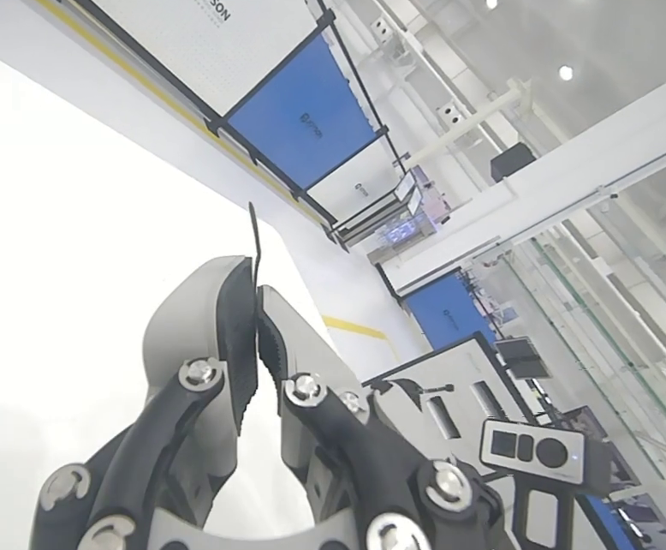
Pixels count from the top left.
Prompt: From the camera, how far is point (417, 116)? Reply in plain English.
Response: Point (417, 116) sits about 5.42 meters away.

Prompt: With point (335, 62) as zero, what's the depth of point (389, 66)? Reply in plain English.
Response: The gap is 3.04 meters.

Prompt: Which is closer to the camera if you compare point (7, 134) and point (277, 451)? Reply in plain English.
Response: Point (7, 134), I think.

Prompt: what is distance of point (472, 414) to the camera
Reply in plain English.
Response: The camera is 1.11 meters from point (472, 414).

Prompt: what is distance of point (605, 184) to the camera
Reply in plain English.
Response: 3.63 meters, roughly.

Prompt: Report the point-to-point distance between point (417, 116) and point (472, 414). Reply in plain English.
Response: That's roughly 5.00 meters.

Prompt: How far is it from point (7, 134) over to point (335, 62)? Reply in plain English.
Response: I'd say 2.60 meters.

